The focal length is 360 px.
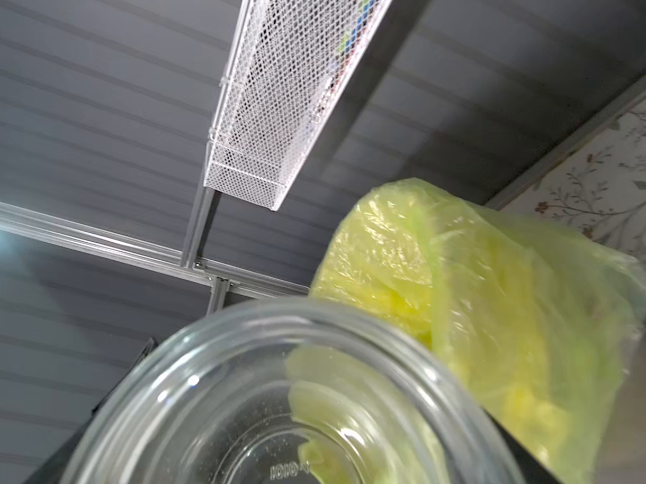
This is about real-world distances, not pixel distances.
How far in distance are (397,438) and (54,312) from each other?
2.755ft

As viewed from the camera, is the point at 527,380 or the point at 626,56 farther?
the point at 626,56

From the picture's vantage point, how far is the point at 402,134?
0.529m

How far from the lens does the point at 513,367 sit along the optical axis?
22.1 centimetres

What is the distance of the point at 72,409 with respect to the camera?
640 mm

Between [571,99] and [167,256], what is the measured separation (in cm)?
79.6

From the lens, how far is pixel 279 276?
88.6cm

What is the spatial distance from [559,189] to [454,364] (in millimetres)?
408

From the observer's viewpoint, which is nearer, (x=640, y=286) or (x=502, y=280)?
(x=502, y=280)

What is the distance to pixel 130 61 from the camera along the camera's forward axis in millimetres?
453

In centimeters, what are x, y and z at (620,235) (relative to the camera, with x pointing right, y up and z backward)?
(33.3, 0.9, -42.9)

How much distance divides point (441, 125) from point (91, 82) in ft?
1.670

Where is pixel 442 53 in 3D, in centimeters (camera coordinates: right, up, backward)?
(14.3, 21.5, -43.2)

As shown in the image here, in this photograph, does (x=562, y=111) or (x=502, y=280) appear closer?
(x=502, y=280)

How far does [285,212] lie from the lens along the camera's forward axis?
691mm

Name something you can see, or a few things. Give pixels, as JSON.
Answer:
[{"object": "empty clear jar", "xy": [272, 429]}]

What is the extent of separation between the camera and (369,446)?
0.278 feet

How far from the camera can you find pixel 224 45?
1.414ft
